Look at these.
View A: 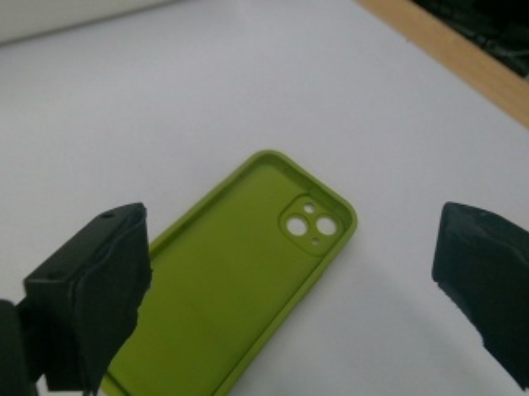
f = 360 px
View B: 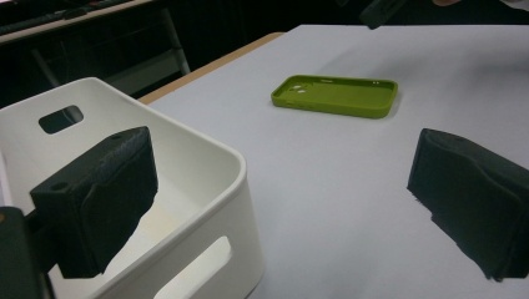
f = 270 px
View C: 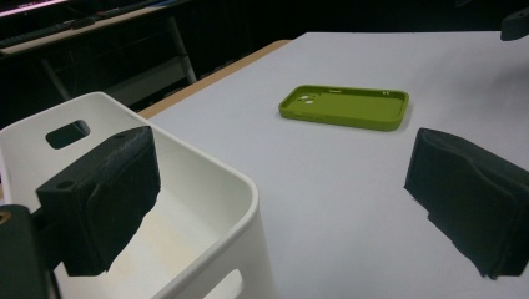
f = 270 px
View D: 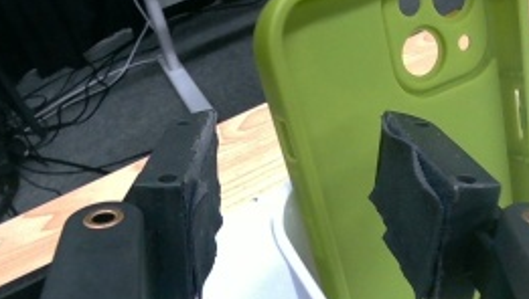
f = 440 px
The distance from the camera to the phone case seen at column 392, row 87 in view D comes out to 12.1 centimetres.
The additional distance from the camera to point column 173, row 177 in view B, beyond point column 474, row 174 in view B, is 17.0 centimetres.
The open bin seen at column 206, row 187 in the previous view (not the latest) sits 17.9 centimetres from the camera.
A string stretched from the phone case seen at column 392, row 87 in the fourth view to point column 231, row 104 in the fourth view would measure 134.2 centimetres.
